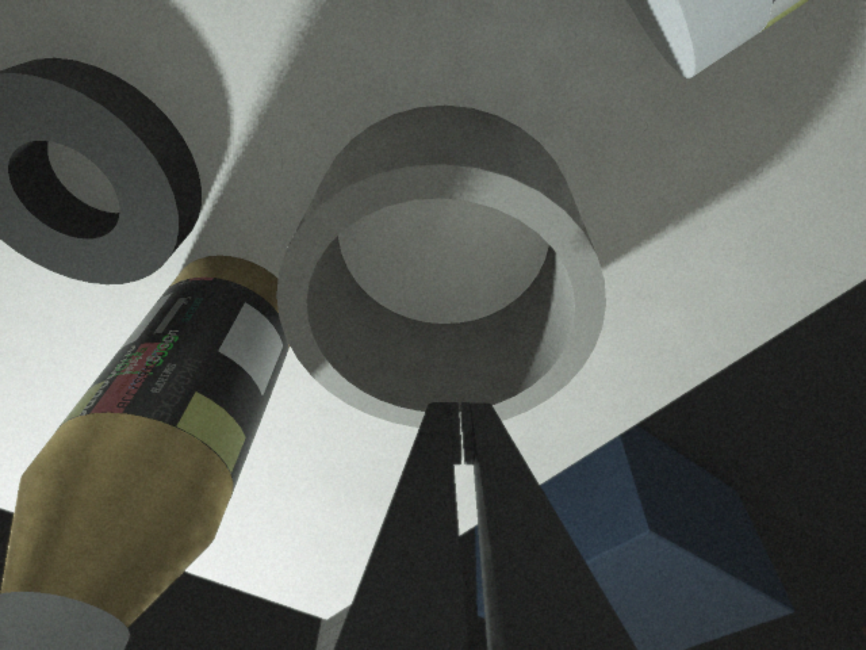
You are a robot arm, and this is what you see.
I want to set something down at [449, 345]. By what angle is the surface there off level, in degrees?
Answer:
90
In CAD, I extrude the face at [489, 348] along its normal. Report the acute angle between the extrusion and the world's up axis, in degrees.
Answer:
90
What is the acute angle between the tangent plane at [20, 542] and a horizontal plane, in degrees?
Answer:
66
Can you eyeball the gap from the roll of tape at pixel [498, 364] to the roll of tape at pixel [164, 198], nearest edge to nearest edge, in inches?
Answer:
1.5
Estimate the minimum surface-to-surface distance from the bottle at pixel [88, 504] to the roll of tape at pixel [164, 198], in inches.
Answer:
0.3
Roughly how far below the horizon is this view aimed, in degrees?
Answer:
52
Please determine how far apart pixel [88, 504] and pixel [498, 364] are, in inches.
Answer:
4.8
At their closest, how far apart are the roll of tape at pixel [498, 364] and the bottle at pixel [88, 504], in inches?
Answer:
0.7
